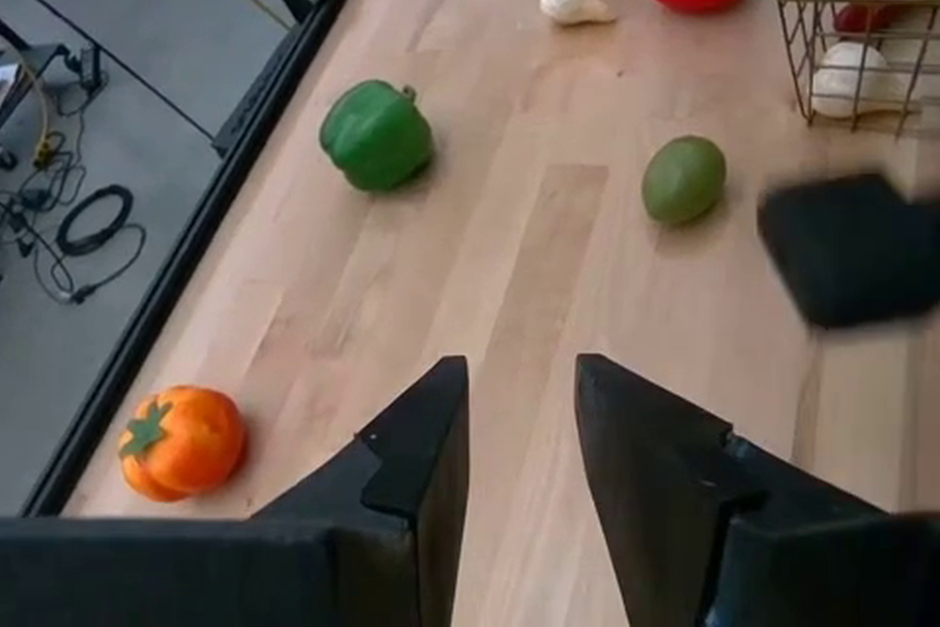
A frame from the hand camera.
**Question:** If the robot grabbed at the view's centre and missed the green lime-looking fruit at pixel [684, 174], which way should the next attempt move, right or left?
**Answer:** right

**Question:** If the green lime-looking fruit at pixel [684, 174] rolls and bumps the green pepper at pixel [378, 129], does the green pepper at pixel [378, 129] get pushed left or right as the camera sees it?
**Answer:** left

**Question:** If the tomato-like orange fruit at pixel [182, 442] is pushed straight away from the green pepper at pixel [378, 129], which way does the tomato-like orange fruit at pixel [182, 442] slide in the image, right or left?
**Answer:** left

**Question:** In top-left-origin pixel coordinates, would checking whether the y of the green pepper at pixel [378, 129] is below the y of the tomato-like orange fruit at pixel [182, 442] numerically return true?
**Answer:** yes

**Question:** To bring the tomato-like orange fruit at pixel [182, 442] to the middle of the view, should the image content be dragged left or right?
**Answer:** right

